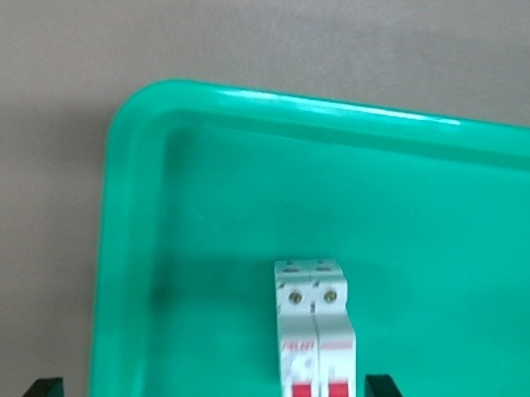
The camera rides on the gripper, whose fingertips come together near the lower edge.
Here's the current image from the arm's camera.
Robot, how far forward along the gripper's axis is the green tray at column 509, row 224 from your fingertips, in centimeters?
12.8 centimeters

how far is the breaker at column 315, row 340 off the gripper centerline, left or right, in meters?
right 0.044 meters

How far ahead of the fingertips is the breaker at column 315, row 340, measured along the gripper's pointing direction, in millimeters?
77 millimeters

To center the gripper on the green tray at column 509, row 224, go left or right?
right

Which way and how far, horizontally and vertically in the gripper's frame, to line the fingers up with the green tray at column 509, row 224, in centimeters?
right 16.1 centimeters, then up 3.1 centimeters

